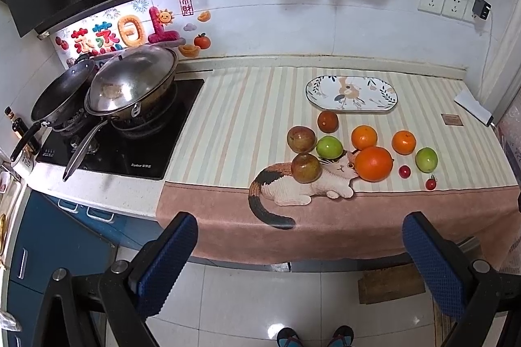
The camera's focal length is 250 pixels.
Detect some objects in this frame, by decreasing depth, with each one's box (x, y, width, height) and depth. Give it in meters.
- white patterned tray: [305, 76, 93, 36]; 0.739 m
- brown round fruit: [317, 111, 22, 22]; 0.620 m
- black gas stove: [36, 79, 168, 100]; 0.597 m
- large orange fruit: [351, 125, 27, 26]; 0.587 m
- large orange fruit: [392, 130, 24, 25]; 0.579 m
- brown round fruit: [287, 126, 30, 27]; 0.572 m
- green fruit: [316, 135, 28, 24]; 0.571 m
- green fruit: [415, 147, 23, 27]; 0.542 m
- brown round fruit: [291, 153, 31, 30]; 0.524 m
- silver wok lid: [85, 44, 92, 72]; 0.523 m
- large orange fruit: [355, 146, 39, 36]; 0.522 m

